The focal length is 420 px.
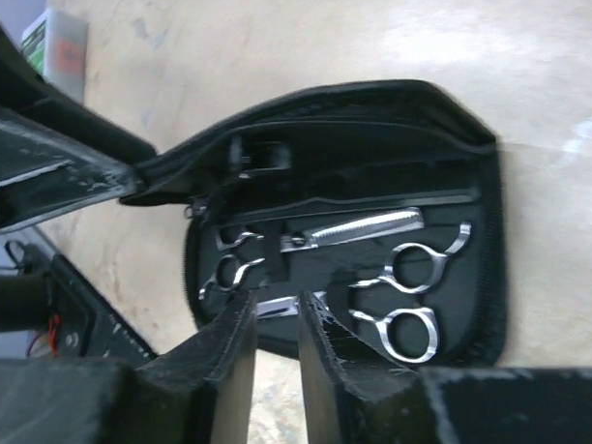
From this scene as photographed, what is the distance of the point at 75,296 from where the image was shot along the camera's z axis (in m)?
0.427

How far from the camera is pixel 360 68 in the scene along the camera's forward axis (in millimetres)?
240

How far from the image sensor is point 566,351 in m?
0.169

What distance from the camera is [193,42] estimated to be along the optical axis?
0.342 meters

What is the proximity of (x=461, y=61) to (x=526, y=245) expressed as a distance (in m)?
0.092

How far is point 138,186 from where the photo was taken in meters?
0.209

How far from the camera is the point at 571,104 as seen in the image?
17.5 cm

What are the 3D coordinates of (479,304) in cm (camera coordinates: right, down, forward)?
(7.9, 3.5, 18.2)

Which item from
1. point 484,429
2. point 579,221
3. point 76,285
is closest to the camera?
point 484,429

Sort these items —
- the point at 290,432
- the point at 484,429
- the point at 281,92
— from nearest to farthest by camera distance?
the point at 484,429 < the point at 290,432 < the point at 281,92

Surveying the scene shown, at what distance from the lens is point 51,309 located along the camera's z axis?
0.442 m

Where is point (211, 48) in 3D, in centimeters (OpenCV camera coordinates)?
(-6.7, -13.5, 32.7)

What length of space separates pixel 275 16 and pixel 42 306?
37.6 centimetres

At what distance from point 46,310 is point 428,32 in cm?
44.6

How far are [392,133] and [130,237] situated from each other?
29.9 cm

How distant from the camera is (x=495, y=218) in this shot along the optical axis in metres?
0.181

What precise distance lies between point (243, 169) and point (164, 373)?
0.113 meters

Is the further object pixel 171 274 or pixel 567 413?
pixel 171 274

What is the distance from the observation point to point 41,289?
43.9cm

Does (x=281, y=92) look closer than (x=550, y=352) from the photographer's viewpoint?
No

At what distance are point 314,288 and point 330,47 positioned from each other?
14.4 cm

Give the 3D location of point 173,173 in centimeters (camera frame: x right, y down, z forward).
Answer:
(-5.8, -2.3, 19.6)

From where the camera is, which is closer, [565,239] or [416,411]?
[416,411]
